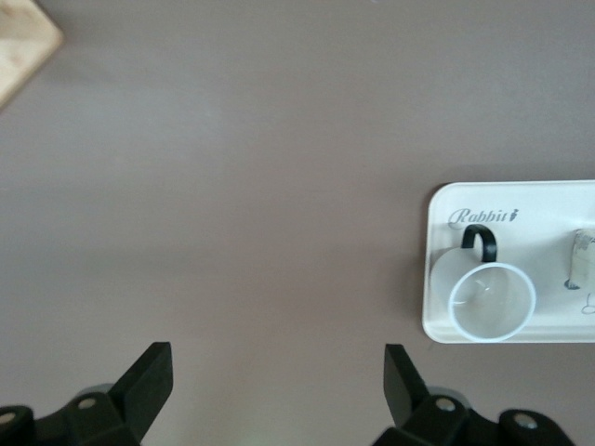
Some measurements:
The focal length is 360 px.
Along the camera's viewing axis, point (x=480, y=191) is 45.5 centimetres out.
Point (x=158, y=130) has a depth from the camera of 45.7 centimetres.
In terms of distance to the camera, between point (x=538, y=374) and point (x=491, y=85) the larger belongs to point (x=538, y=374).
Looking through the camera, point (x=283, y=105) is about 44.5 centimetres away.
